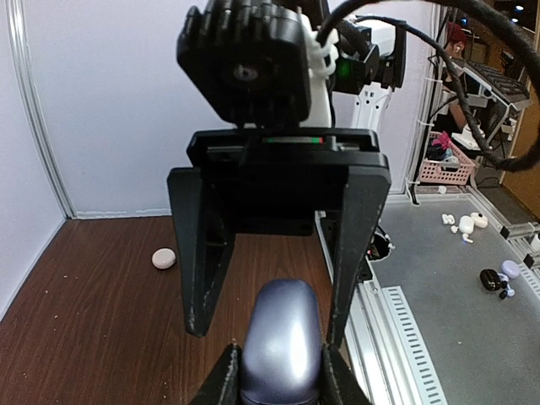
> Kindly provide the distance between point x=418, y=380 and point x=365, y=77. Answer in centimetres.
Around 40.8 centimetres, point to point.
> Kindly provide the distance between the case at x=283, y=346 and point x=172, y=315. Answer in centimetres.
Around 43.2 centimetres, point to point.
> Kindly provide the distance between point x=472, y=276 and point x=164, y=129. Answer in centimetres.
Around 76.8 centimetres, point to point.
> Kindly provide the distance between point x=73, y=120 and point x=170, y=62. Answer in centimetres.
Around 30.8 centimetres, point to point.
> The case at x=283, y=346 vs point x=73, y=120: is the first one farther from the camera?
No
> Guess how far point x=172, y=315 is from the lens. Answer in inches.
Estimated at 17.6 inches.
